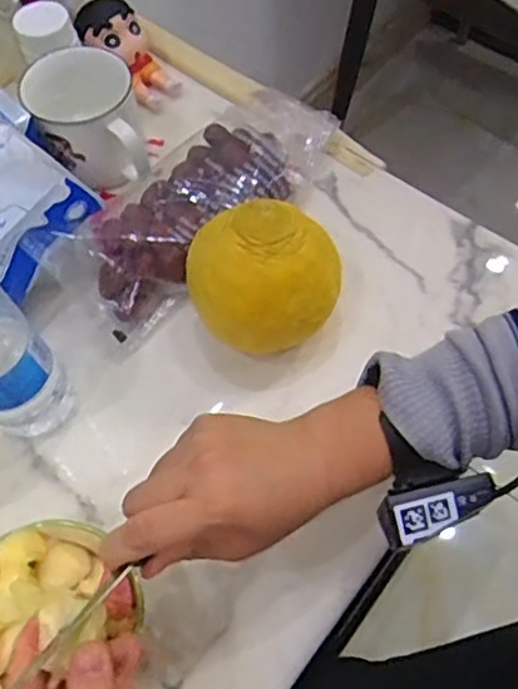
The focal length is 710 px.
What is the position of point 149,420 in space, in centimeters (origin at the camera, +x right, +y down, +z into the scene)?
(-8.1, 5.7, 55.1)

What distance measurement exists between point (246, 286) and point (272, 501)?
0.16m

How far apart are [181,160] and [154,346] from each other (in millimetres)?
170

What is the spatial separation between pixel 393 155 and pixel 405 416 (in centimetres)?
95.1

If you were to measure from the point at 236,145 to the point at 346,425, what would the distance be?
301 millimetres

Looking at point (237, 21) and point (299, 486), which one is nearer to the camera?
point (299, 486)

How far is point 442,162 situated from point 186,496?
1.02m

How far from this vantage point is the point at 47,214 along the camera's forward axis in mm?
540

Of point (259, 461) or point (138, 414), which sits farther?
point (138, 414)

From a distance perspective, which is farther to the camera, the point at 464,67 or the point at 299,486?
the point at 464,67

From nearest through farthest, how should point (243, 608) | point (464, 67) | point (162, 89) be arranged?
point (243, 608) → point (162, 89) → point (464, 67)

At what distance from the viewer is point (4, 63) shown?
70.5cm

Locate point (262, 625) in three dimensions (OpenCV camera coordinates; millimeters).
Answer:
(4, 187, 479)

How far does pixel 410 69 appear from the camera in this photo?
1379 mm

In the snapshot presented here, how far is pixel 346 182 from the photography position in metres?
0.64

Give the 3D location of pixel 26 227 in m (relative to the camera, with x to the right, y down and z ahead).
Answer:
(-0.166, -0.085, 0.531)

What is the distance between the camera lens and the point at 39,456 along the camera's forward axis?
546 millimetres

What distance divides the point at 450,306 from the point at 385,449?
21.0cm

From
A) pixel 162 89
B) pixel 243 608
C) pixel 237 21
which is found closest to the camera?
pixel 243 608

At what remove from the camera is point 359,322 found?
0.58m

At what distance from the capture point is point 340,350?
571mm

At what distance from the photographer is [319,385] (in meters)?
0.56

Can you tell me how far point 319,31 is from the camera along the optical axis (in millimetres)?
1140
